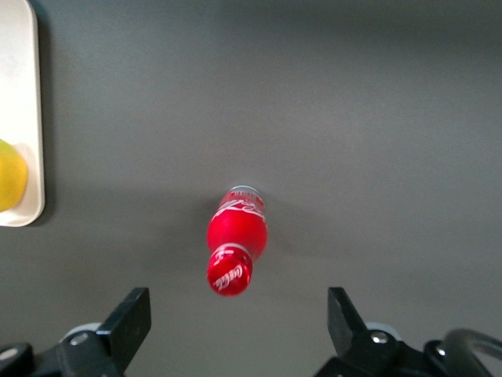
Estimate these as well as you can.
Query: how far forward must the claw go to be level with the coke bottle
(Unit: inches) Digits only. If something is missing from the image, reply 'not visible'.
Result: 2.7
